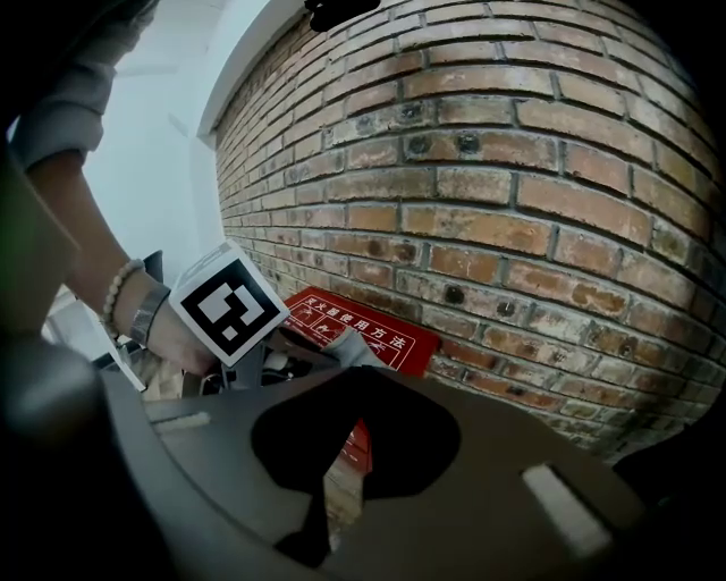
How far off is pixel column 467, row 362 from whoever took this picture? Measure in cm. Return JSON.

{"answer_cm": 29.7}

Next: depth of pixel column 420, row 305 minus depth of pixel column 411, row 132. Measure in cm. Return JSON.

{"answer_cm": 10.4}

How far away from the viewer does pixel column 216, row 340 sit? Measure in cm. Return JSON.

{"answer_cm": 9.4}

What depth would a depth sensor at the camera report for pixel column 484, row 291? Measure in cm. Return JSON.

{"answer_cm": 24.2}

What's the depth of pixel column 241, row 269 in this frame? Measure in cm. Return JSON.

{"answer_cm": 10.5}

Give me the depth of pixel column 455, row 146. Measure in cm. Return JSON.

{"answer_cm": 19.4}

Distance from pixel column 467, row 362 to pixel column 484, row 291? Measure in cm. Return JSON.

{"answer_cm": 15.8}

